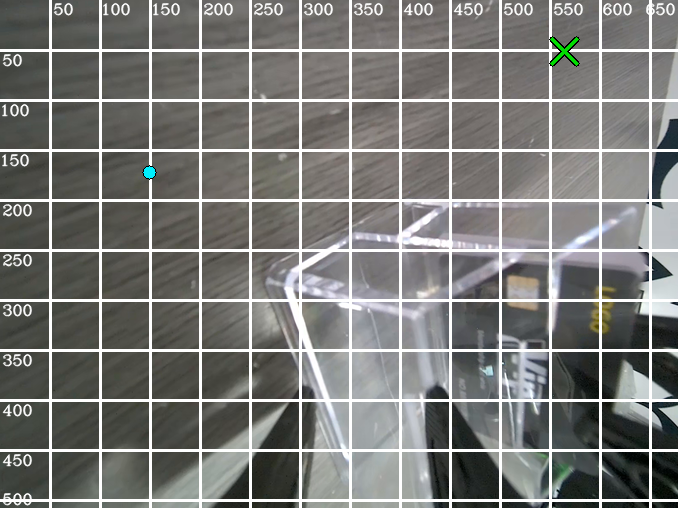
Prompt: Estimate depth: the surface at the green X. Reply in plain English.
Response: Approximately 5.7 inches.

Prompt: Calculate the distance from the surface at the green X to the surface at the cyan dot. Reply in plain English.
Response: I'd say 8.0 inches.

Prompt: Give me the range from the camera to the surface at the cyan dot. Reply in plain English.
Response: 2.5 inches from the camera.

